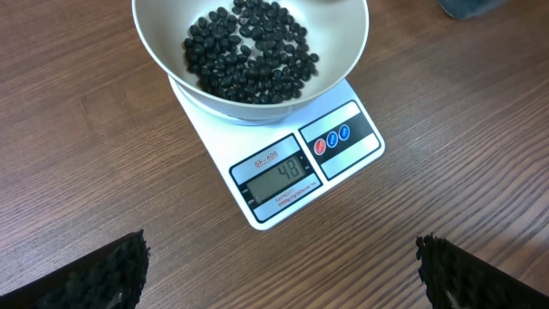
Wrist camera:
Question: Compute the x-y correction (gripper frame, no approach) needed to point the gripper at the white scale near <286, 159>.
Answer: 0.1 inches left; 2.2 inches down.

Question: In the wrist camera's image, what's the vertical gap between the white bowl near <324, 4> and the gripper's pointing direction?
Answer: 2.8 inches up.

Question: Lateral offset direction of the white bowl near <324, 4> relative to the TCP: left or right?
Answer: Right.

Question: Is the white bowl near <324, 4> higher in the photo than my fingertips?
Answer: Yes.

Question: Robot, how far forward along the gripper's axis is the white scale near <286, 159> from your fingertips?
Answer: Around 6.4 inches.

